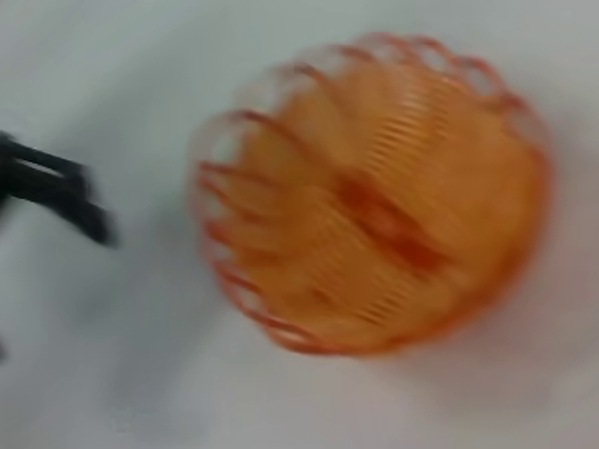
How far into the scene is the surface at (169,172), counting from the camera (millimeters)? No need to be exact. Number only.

516

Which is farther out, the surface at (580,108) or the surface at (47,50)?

surface at (47,50)

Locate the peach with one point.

peach not found

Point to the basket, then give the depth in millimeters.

(378,190), 407 millimeters

